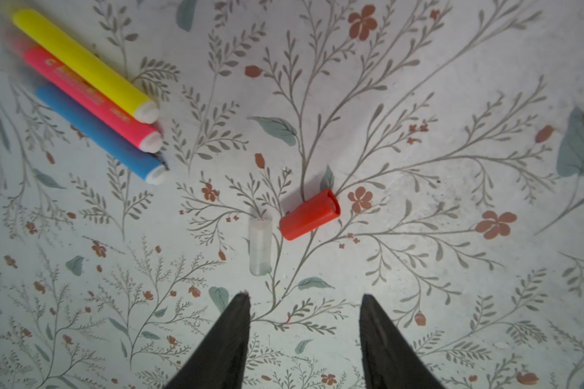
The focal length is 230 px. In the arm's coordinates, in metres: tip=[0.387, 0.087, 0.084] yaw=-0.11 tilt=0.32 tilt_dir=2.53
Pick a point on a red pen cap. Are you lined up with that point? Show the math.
Red pen cap: pixel (317, 211)
Where the gripper would land: (330, 223)
Gap right in the picture ~ -0.006 m
Gap up in the picture ~ 0.014 m
Picture right, in the arm's axes = (cos(yaw), sin(yaw)) = (cos(-0.11), sin(-0.11)) = (0.994, -0.110)
Picture up, in the arm's axes = (-sin(yaw), cos(yaw)) = (0.110, 0.994)
Move = gap right * picture right + gap up * picture up = -0.006 * (0.994, -0.110) + 0.014 * (0.110, 0.994) = (-0.004, 0.015) m
Target = tip + move = (0.387, 0.087) + (-0.004, 0.015) = (0.383, 0.102) m
Distance to move = sqrt((-0.004)**2 + 0.015**2) = 0.016 m
Lined up (within 0.02 m)? 0.016 < 0.02, so yes
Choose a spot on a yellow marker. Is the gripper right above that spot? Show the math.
Yellow marker: pixel (67, 55)
Where the gripper would land: (330, 223)
Gap right in the picture ~ -0.163 m
Gap up in the picture ~ 0.098 m
Picture right, in the arm's axes = (cos(yaw), sin(yaw)) = (cos(-0.11), sin(-0.11)) = (0.994, -0.110)
Picture up, in the arm's axes = (-sin(yaw), cos(yaw)) = (0.110, 0.994)
Move = gap right * picture right + gap up * picture up = -0.163 * (0.994, -0.110) + 0.098 * (0.110, 0.994) = (-0.151, 0.115) m
Target = tip + move = (0.387, 0.087) + (-0.151, 0.115) = (0.236, 0.202) m
Distance to move = sqrt((-0.151)**2 + 0.115**2) = 0.190 m
Lined up (within 0.02 m)? 0.190 >= 0.02, so no
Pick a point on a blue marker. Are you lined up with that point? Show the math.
Blue marker: pixel (139, 160)
Where the gripper would land: (330, 223)
Gap right in the picture ~ -0.129 m
Gap up in the picture ~ 0.036 m
Picture right, in the arm's axes = (cos(yaw), sin(yaw)) = (cos(-0.11), sin(-0.11)) = (0.994, -0.110)
Picture up, in the arm's axes = (-sin(yaw), cos(yaw)) = (0.110, 0.994)
Move = gap right * picture right + gap up * picture up = -0.129 * (0.994, -0.110) + 0.036 * (0.110, 0.994) = (-0.124, 0.050) m
Target = tip + move = (0.387, 0.087) + (-0.124, 0.050) = (0.263, 0.137) m
Distance to move = sqrt((-0.124)**2 + 0.050**2) = 0.134 m
Lined up (within 0.02 m)? 0.134 >= 0.02, so no
